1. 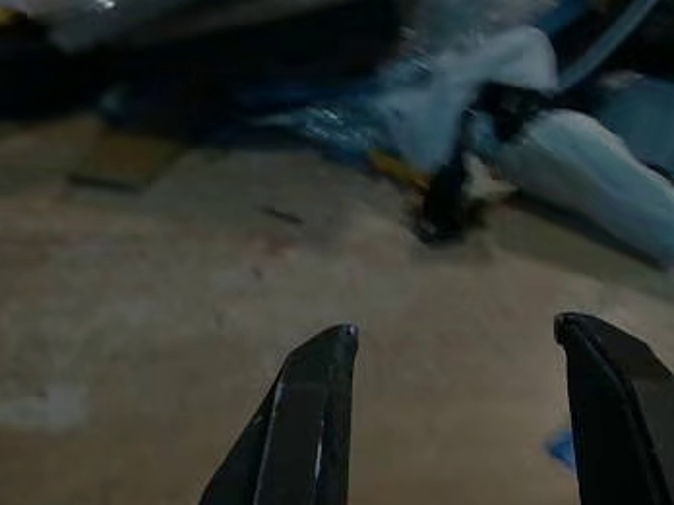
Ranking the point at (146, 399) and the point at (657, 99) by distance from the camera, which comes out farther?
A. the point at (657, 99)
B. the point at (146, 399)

A

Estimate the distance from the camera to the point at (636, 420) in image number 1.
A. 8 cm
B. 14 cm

A

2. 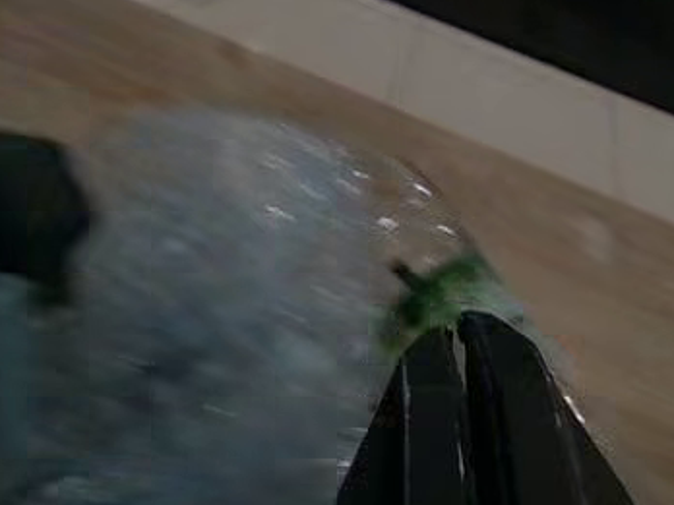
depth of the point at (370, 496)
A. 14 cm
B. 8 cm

B

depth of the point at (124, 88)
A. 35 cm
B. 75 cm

A

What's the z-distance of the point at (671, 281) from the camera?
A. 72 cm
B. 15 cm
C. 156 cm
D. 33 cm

D

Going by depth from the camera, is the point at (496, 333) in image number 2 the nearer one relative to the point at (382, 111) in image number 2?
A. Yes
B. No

A

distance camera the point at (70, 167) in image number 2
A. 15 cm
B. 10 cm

A

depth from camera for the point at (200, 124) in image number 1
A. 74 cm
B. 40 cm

B

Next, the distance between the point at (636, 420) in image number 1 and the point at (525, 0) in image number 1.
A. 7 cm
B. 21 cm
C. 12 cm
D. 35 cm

D

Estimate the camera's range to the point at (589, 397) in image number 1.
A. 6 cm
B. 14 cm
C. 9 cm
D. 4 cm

C

